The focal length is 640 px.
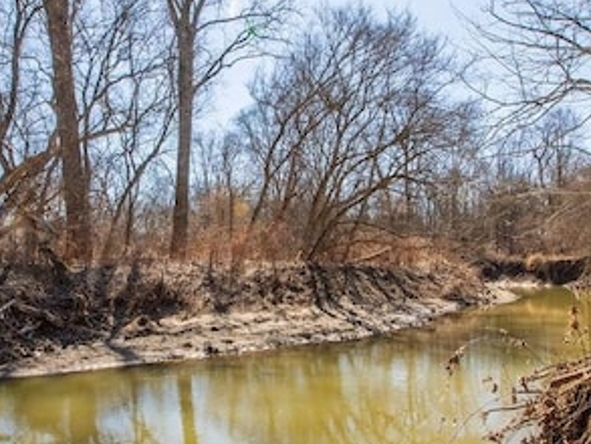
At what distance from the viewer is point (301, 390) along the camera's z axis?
29.3 ft

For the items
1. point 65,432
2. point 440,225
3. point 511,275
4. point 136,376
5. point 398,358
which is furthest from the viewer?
point 511,275

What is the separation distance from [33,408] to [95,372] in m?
2.32

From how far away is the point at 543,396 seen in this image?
17.2ft

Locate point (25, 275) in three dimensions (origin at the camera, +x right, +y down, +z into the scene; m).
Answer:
(-5.67, 1.12, 12.88)

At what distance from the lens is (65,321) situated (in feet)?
38.4

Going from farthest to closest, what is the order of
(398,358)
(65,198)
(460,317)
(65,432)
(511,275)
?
1. (511,275)
2. (460,317)
3. (65,198)
4. (398,358)
5. (65,432)

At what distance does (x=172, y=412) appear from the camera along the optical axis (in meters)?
7.64

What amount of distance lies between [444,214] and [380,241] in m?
7.86

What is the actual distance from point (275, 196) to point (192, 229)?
3.33 m

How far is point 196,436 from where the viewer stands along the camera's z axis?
22.0ft

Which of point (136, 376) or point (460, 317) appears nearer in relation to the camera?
point (136, 376)

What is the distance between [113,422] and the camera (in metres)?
7.09

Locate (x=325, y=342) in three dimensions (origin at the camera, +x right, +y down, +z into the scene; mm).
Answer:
(628, 2602, 13664)

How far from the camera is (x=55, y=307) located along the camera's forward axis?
12.0m

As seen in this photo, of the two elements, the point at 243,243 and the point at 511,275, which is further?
the point at 511,275

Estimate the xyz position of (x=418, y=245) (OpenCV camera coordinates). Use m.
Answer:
(4.34, 0.89, 23.34)

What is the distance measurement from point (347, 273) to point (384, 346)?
6.63 meters

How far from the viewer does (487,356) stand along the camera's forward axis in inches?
462

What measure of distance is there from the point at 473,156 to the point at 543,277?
1048 inches

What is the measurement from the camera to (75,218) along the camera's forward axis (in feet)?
50.1

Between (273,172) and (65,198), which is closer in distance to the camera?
(65,198)

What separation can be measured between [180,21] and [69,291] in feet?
32.2
